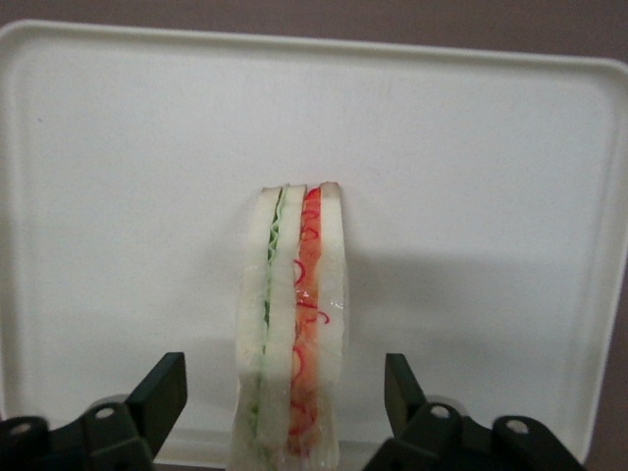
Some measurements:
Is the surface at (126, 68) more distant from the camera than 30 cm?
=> No.
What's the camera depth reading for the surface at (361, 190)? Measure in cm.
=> 22.8 cm.
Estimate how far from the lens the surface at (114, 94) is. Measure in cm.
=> 22.2 cm.
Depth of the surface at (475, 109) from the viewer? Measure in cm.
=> 22.0 cm.
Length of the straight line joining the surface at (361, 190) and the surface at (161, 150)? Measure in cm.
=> 12.2 cm.
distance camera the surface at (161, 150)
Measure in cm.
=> 22.6 cm.
